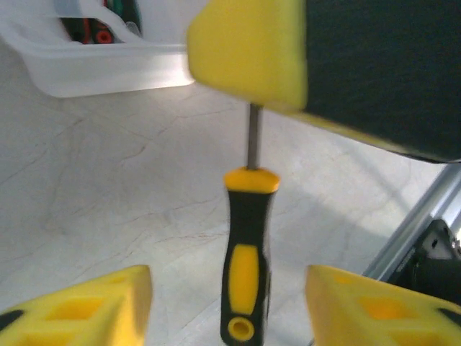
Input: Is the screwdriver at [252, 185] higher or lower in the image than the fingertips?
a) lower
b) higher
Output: b)
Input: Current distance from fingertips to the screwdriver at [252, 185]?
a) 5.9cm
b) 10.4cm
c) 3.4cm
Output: c)
